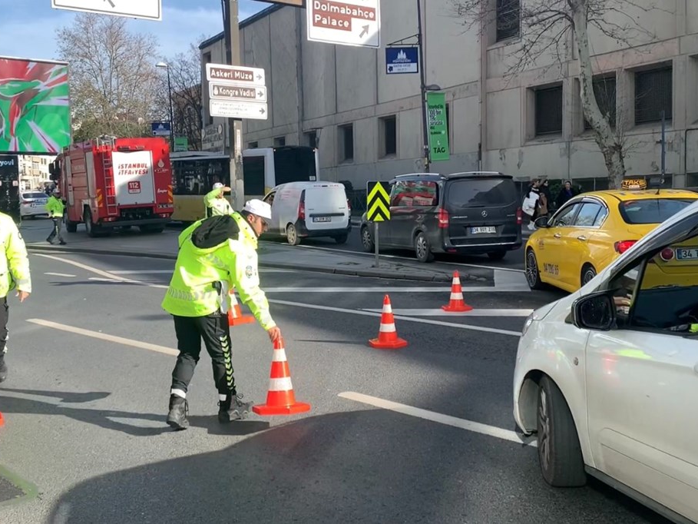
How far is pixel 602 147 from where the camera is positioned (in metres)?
21.7

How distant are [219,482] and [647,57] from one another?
24.3 metres

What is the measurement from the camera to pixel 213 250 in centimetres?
539

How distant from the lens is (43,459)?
520 cm

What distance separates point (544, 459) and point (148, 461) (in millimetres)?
2458

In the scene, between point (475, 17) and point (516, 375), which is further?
point (475, 17)

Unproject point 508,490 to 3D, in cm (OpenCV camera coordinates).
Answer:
(89, 127, 446)

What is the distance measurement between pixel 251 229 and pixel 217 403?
160 cm

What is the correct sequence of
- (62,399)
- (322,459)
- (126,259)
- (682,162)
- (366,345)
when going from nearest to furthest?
(322,459) → (62,399) → (366,345) → (126,259) → (682,162)

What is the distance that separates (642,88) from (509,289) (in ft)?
54.5

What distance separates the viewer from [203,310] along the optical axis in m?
5.47

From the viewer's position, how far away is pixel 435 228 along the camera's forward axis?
15821 millimetres

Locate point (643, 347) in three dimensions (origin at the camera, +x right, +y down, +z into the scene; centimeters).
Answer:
(129, 38, 356)

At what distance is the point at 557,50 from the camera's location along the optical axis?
2817cm

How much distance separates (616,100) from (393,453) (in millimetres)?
24087

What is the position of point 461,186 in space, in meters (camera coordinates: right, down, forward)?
(2.18, -1.47, 15.62)

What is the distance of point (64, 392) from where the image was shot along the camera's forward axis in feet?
22.8

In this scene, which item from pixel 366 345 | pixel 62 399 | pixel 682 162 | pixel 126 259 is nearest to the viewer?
pixel 62 399

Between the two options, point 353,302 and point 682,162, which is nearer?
point 353,302

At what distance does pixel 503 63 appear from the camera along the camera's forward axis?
31246mm

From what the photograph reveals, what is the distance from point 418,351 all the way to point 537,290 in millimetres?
4680

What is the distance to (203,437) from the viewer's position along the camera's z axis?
18.3 ft

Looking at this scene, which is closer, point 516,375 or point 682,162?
point 516,375
